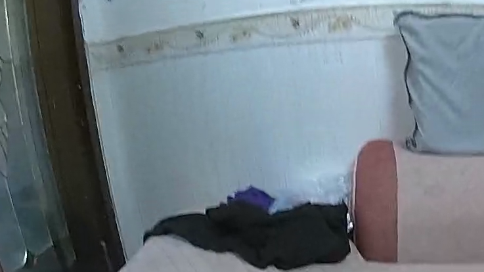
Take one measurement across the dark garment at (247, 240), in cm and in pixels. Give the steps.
Physical size: about 14.1 cm
Endpoints: (247, 262), (248, 203)
Size in pixels = sqrt((248 - 247)^2 + (262 - 203)^2) = 59 px
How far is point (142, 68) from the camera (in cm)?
124.2
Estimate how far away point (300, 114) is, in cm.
113.4
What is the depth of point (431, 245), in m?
0.815
